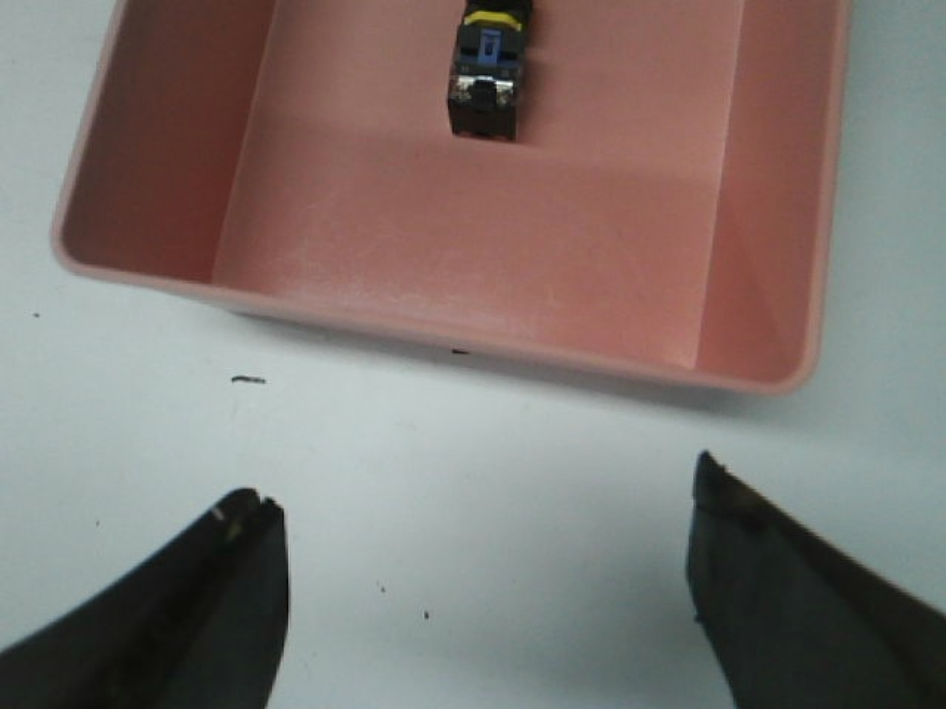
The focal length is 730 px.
Q1. Can you tell me the distance from the gripper's fingers to the button @ x=488, y=68?
A1. 0.237 metres.

